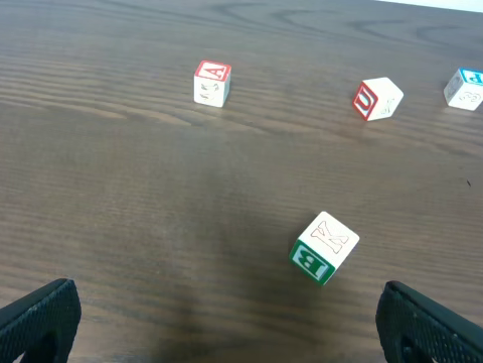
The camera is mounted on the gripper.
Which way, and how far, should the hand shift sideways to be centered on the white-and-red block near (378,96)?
Just about 0.146 m right.
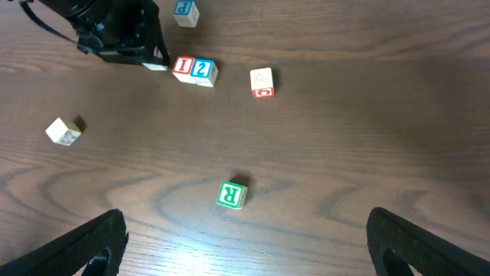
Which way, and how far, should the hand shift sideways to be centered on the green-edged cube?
Just about 0.014 m left.
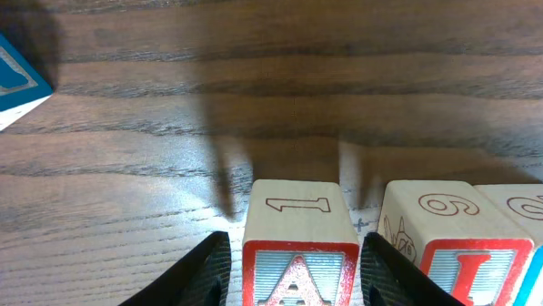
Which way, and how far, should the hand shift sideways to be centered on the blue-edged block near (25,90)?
Just about 0.069 m left.
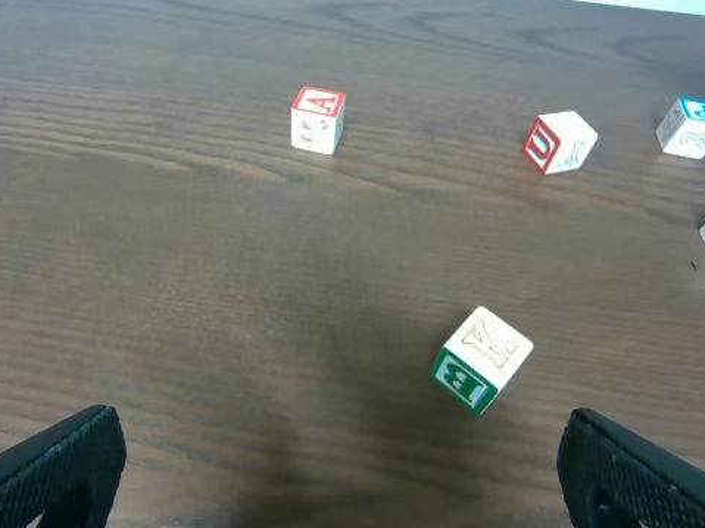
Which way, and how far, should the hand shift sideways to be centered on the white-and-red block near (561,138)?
Just about 0.146 m right.
